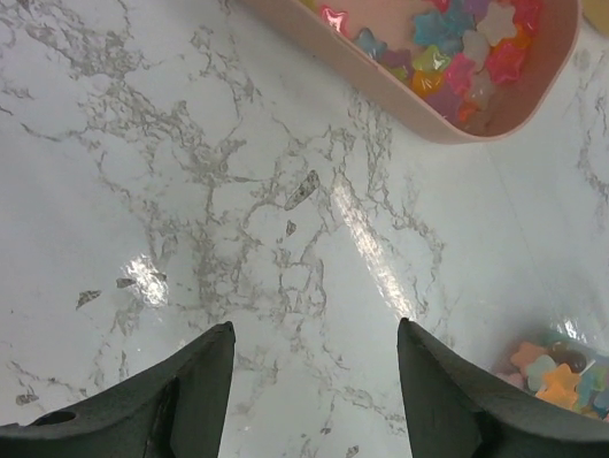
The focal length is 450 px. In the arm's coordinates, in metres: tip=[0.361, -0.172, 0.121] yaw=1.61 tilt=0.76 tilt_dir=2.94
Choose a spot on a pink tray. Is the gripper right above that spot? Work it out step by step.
Pink tray: pixel (387, 16)
Where the gripper would land: (272, 283)
Gap right in the picture ~ 0.062 m
Gap up in the picture ~ 0.142 m
Picture right, in the arm's axes = (cos(yaw), sin(yaw)) = (cos(1.61), sin(1.61)) = (-0.039, 0.999)
Picture up, in the arm's axes = (-sin(yaw), cos(yaw)) = (-0.999, -0.039)
Move = gap right * picture right + gap up * picture up = 0.062 * (-0.039, 0.999) + 0.142 * (-0.999, -0.039) = (-0.144, 0.056) m
Goal = tip + move = (0.361, -0.172) + (-0.144, 0.056) = (0.217, -0.116) m
Distance to move = sqrt((-0.144)**2 + 0.056**2) = 0.155 m
Lined up (within 0.02 m)? 0.155 >= 0.02, so no
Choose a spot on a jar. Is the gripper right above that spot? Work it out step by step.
Jar: pixel (554, 367)
Where the gripper would land: (272, 283)
Gap right in the picture ~ 0.168 m
Gap up in the picture ~ -0.055 m
Picture right, in the arm's axes = (cos(yaw), sin(yaw)) = (cos(1.61), sin(1.61)) = (-0.039, 0.999)
Picture up, in the arm's axes = (-sin(yaw), cos(yaw)) = (-0.999, -0.039)
Move = gap right * picture right + gap up * picture up = 0.168 * (-0.039, 0.999) + (-0.055) * (-0.999, -0.039) = (0.048, 0.170) m
Goal = tip + move = (0.361, -0.172) + (0.048, 0.170) = (0.409, -0.002) m
Distance to move = sqrt(0.048**2 + 0.170**2) = 0.177 m
Lined up (within 0.02 m)? 0.177 >= 0.02, so no
